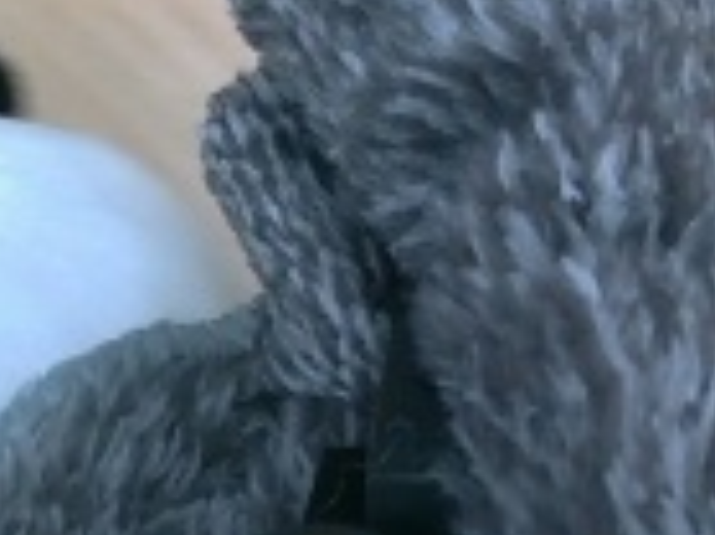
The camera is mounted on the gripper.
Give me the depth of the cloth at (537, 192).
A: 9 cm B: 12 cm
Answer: A: 9 cm
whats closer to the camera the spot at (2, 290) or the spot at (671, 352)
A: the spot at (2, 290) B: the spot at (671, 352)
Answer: B: the spot at (671, 352)
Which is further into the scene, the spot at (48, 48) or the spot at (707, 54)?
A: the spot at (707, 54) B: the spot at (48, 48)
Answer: B: the spot at (48, 48)
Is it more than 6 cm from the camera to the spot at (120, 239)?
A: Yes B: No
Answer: A: Yes
